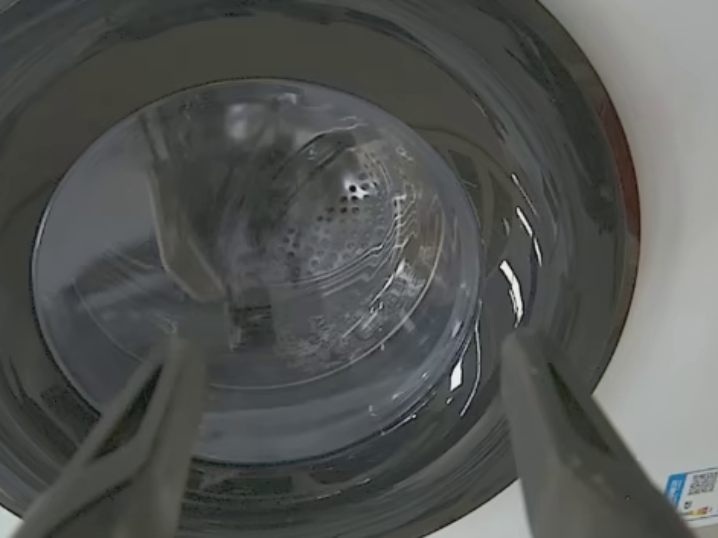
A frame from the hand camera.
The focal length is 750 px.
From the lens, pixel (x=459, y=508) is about 58.9 cm away.
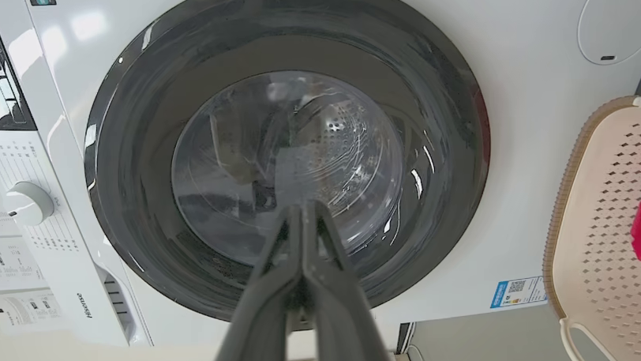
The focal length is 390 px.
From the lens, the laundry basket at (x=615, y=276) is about 49.3 cm away.
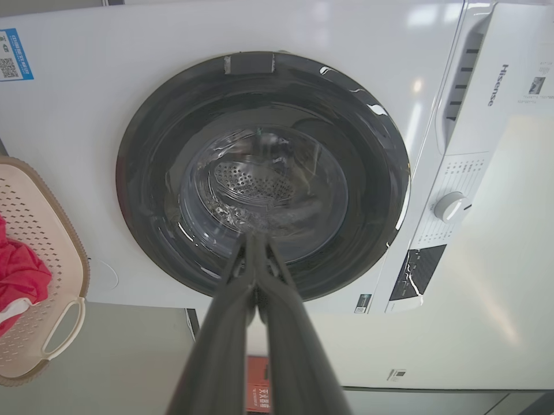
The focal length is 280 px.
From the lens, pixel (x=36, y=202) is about 41.5 cm away.
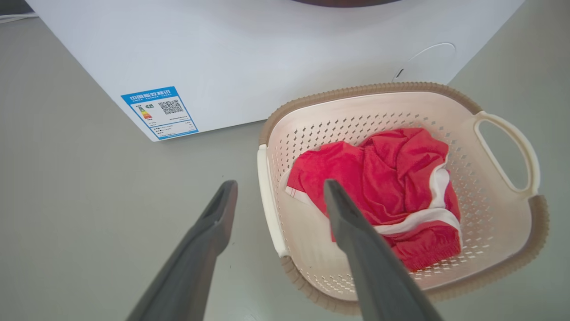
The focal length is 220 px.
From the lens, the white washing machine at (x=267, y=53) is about 25.8 cm away.
